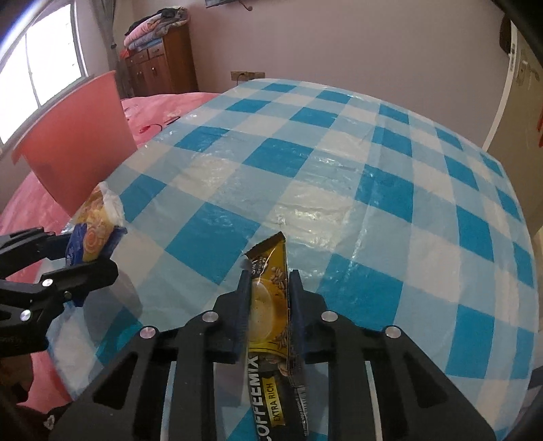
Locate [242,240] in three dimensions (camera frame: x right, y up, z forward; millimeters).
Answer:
(-22, -11, 149)

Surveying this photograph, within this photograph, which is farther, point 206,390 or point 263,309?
point 263,309

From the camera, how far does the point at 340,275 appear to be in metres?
0.129

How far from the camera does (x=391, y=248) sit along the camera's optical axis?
0.451 ft

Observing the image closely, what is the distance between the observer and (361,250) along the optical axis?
0.455 ft

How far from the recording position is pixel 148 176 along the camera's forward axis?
8.01 inches

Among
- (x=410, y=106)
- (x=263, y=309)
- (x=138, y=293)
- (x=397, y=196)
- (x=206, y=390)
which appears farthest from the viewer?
(x=410, y=106)

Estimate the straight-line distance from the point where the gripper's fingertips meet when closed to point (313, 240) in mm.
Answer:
41

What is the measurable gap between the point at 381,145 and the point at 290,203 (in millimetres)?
150

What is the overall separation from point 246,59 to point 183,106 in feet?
3.667

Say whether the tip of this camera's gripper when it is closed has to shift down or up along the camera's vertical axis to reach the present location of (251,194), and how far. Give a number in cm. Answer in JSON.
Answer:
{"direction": "up", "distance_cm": 6.2}

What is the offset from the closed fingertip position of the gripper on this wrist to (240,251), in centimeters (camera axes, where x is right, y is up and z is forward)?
(-2.4, 1.8, 1.4)

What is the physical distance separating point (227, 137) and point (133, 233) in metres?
0.155

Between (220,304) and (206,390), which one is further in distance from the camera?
(220,304)

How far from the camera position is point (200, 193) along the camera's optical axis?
180mm

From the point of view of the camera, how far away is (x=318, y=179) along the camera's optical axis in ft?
0.600

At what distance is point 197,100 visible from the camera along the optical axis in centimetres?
61.7

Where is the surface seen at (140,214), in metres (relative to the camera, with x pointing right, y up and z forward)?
(-0.127, 0.010, 0.170)

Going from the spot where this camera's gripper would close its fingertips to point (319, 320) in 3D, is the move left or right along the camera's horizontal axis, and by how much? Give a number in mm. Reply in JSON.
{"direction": "right", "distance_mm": 17}

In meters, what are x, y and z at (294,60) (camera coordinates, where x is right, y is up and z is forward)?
(0.142, 1.143, 1.119)

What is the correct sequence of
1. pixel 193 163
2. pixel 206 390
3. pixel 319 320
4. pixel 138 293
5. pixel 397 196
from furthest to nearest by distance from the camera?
1. pixel 193 163
2. pixel 397 196
3. pixel 138 293
4. pixel 319 320
5. pixel 206 390

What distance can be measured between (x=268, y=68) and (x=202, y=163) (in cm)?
152.6

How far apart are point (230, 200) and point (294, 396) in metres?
0.150

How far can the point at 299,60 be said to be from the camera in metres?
1.101

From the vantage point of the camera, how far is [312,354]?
0.064m

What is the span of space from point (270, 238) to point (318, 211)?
0.054 m

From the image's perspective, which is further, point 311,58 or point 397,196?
point 311,58
